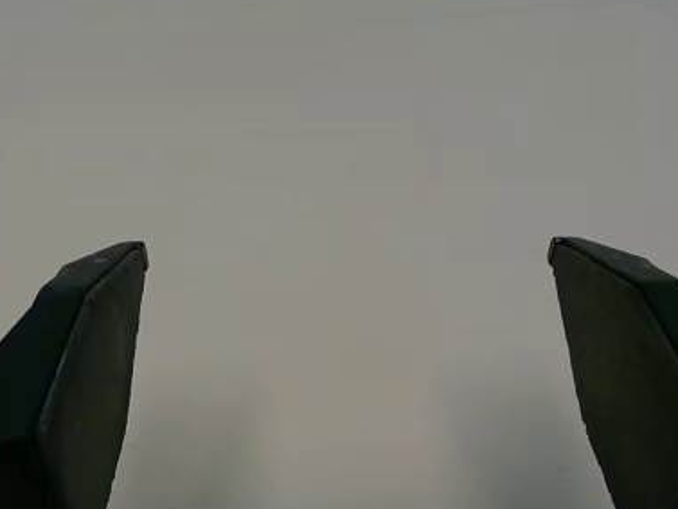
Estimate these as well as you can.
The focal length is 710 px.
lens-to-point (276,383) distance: 7 in.
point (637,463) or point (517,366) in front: Point (637,463).
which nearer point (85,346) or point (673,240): Point (85,346).
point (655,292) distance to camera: 4 in.
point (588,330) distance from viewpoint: 4 in.
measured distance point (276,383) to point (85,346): 3 in.
